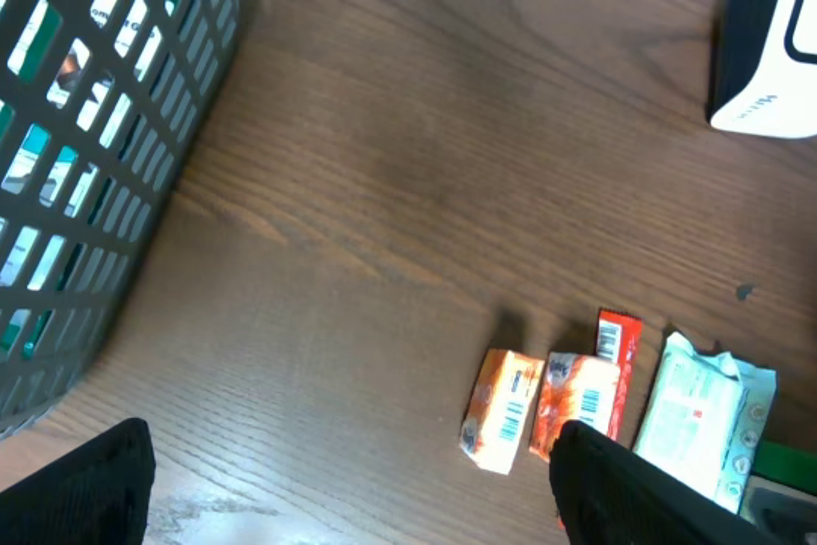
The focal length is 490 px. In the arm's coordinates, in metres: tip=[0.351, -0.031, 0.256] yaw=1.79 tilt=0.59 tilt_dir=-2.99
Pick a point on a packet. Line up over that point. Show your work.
Packet: pixel (507, 380)
Spot straight below the gripper: (330, 368)
Error right in the picture ≈ 0.111 m
Error up in the picture ≈ -0.003 m
Picture right, in the arm's axes = (cos(yaw), sin(yaw)) = (cos(1.79), sin(1.79)) = (-0.217, 0.976)
Picture up, in the arm's axes = (-sin(yaw), cos(yaw)) = (-0.976, -0.217)
Move = error right × picture right + error up × picture up = 0.111 × (-0.217, 0.976) + (-0.003) × (-0.976, -0.217) = (-0.021, 0.109) m
Goal = tip + move = (0.351, -0.031) + (-0.021, 0.109) = (0.330, 0.078) m
Distance to move = √((-0.021)² + 0.109²) = 0.111 m
Lined up already (within 0.02 m)? 0.111 ≥ 0.02, so no
